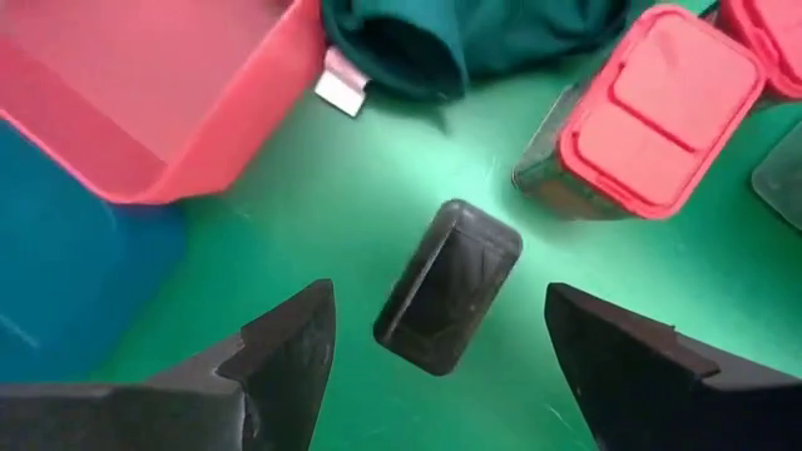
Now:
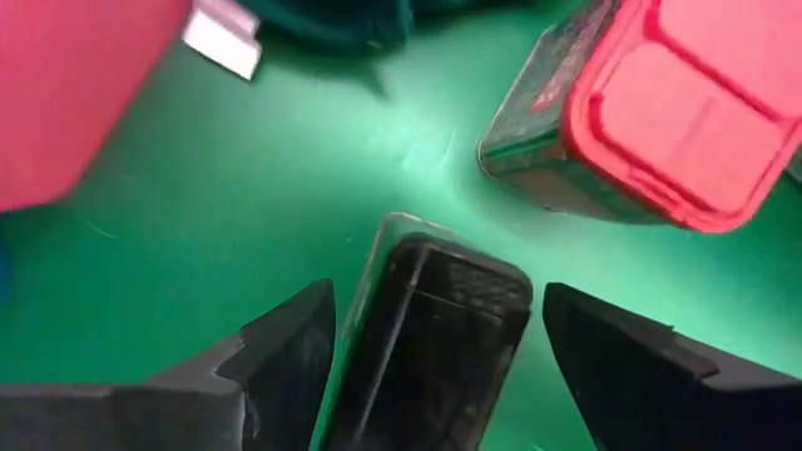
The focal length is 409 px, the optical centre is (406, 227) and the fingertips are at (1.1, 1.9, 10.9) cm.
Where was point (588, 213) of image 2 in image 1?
[586, 215]
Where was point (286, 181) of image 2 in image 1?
[373, 189]
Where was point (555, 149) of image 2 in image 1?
[555, 165]
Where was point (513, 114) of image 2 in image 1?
[536, 146]
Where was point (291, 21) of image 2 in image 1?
[387, 80]
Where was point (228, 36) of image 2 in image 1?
[346, 89]
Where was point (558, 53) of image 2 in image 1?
[570, 104]
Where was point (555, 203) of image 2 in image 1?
[565, 208]
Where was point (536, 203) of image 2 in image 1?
[554, 211]
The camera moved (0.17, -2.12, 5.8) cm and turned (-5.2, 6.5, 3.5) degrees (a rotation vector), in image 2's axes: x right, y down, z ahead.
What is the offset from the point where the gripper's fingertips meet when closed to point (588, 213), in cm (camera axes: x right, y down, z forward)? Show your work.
Match in image 1: (586, 215)
Lens distortion: small
Corrected for the turn = (586, 215) rotated by (5.2, -6.5, -3.5) degrees = (532, 170)
Shift in x = 532 - 588 = -56 px
Pixels from centre = 532 - 406 = 126 px
Depth = (focal length × move right - pixels from centre × move ahead) / shift = (409 × 0.17 - 126 × 5.8) / (-56) = (69.53 - 730.8) / (-56) = -661.27 / (-56) = 11.8 cm
Right of the camera = (x - centre x) × depth / focal length = (588 - 406) × 11.8 / 409 = 5.3 cm
Down from the camera = (y - centre y) × depth / focal length = (213 - 227) × 11.8 / 409 = -0.4 cm
Offset = (right, down, depth) - fingertips = (5.3, -0.4, 11.8) - (1.1, 1.9, 10.9) = (4.2, -2.3, 0.9) cm
If I closed now, would that point be between the fingertips? no
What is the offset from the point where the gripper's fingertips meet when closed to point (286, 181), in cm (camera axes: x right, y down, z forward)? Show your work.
Match in image 1: (373, 189)
Lens distortion: small
Corrected for the turn = (373, 189) rotated by (5.2, -6.5, -3.5) degrees = (321, 154)
Shift in x = 321 - 286 = 35 px
Pixels from centre = 321 - 406 = -85 px
Depth = (focal length × move right - pixels from centre × move ahead) / shift = (409 × 0.17 - (-85) × 5.8) / 35 = (69.53 - (-493)) / 35 = 562.53 / 35 = 16.1 cm
Right of the camera = (x - centre x) × depth / focal length = (286 - 406) × 16.1 / 409 = -4.7 cm
Down from the camera = (y - centre y) × depth / focal length = (181 - 227) × 16.1 / 409 = -1.8 cm
Offset = (right, down, depth) - fingertips = (-4.7, -1.8, 16.1) - (1.1, 1.9, 10.9) = (-5.8, -3.7, 5.2) cm
If I closed now, would that point be between the fingertips? no
